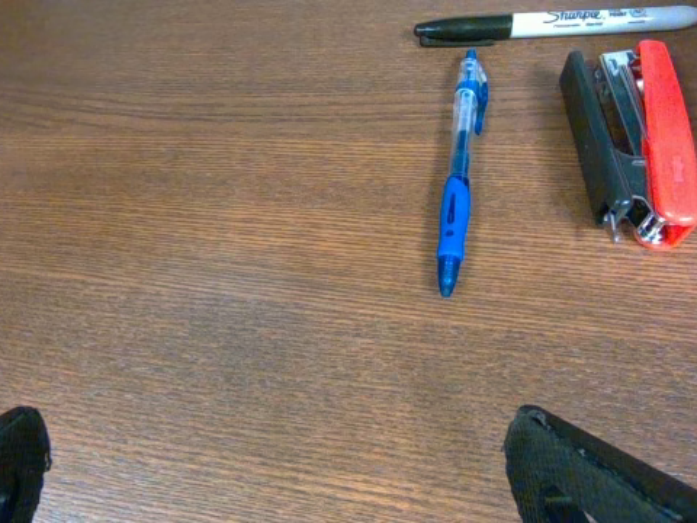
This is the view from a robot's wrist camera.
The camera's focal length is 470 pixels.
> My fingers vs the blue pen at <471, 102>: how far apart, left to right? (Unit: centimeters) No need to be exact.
Right 9 centimeters
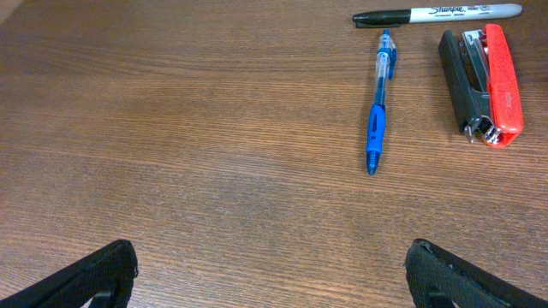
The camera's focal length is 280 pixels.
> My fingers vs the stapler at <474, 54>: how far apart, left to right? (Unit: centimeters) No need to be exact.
Right 15 centimeters
